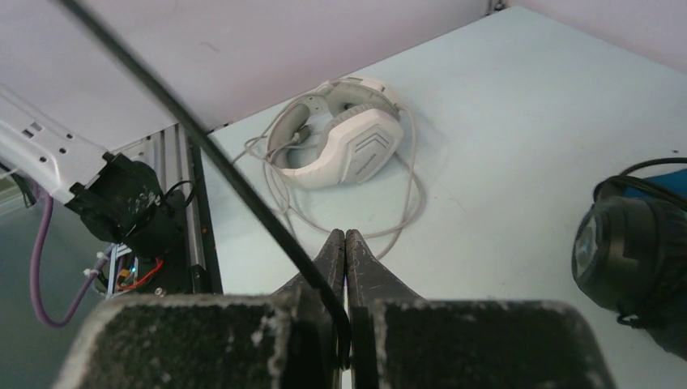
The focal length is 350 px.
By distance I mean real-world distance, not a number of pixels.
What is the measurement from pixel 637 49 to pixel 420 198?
0.436 meters

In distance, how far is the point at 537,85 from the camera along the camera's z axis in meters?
0.542

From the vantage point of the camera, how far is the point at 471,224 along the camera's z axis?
0.412m

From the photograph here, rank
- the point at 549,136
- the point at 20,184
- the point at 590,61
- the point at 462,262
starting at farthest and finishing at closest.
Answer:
the point at 20,184 > the point at 590,61 > the point at 549,136 > the point at 462,262

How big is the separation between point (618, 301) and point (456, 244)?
157 millimetres

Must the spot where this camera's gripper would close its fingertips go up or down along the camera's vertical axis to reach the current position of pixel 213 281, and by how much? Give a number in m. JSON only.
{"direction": "down", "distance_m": 0.096}

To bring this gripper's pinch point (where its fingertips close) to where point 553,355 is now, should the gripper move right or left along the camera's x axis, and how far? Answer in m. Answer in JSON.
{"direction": "right", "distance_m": 0.019}

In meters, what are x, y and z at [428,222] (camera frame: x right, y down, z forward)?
(0.100, 0.034, 0.427)

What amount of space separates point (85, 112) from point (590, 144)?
0.820 metres

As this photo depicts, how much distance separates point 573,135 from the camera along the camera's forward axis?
0.462 meters

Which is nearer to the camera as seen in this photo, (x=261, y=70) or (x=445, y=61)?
(x=445, y=61)

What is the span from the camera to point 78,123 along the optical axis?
2.103 feet

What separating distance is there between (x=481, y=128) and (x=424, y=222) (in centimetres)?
18.5

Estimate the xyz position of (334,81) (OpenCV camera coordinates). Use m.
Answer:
(-0.018, -0.165, 0.507)

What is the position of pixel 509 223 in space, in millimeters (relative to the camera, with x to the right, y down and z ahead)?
(188, 33, 402)

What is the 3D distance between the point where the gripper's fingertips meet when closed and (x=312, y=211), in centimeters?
33.3

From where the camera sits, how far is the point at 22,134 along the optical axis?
1.097ft

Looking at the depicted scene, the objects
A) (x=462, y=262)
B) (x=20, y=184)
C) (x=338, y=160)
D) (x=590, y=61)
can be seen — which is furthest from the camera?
(x=20, y=184)

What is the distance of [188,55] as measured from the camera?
0.630m

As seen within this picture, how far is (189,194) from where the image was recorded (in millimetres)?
525

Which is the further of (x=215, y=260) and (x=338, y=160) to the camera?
(x=215, y=260)

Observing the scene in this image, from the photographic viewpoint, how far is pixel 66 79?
0.588 meters

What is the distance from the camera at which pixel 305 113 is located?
1.873 feet

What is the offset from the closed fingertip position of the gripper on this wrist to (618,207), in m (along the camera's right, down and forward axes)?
(0.229, -0.007, 0.140)

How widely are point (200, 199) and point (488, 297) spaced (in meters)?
0.443

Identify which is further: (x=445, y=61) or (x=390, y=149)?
(x=445, y=61)

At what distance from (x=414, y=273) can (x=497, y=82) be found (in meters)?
0.369
